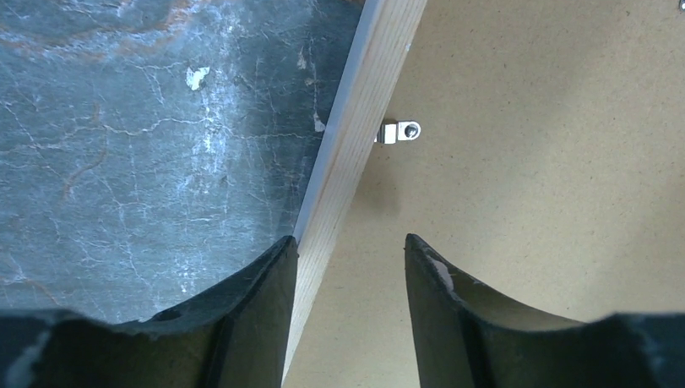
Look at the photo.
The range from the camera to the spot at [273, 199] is 16.0 cm.
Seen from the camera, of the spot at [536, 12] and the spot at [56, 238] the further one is the spot at [56, 238].
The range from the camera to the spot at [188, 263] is 17.2 cm.
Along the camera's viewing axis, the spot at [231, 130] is 14.3 cm out.
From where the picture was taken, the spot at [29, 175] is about 14.3 cm away.
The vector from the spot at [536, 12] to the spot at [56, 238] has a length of 21.0 cm.
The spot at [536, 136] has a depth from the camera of 15.2 cm.
